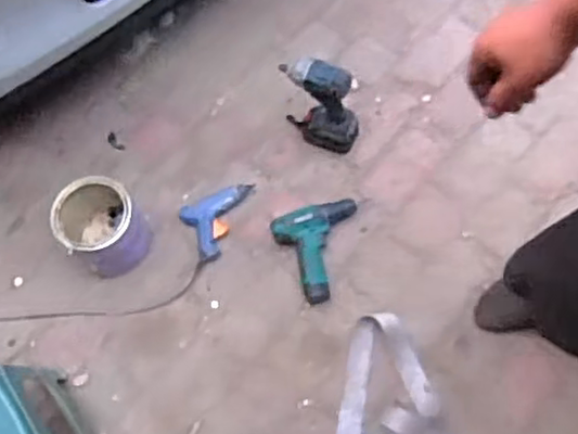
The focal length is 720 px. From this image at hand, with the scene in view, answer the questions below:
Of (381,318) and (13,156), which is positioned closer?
(381,318)

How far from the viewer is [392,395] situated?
4.626ft

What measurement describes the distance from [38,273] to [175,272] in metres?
0.287

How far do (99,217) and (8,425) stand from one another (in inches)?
20.83

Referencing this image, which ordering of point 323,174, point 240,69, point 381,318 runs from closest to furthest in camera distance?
point 381,318 → point 323,174 → point 240,69

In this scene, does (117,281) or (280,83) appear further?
(280,83)

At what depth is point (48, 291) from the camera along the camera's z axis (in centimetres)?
152.7

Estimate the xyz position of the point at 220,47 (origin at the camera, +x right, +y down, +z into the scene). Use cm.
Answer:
(-16.6, -41.4, 177.3)

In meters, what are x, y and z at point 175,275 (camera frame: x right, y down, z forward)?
(-0.240, 0.122, 1.536)

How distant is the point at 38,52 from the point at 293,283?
66.5 cm

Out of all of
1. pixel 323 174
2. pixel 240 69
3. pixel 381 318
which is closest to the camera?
pixel 381 318

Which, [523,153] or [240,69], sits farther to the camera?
[240,69]

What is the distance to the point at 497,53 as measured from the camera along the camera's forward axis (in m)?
0.655

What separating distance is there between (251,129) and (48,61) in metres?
0.476

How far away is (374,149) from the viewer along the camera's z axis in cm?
160.1

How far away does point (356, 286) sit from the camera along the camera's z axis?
4.845ft

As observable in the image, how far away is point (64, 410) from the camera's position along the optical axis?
1.401 metres

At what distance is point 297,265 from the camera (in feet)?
4.967

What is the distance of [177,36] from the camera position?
1.752m

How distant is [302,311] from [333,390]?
0.167 metres

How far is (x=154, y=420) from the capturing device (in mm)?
1429

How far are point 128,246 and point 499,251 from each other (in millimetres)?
759

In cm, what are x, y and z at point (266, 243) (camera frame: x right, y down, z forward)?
(-4.8, 5.6, 153.3)
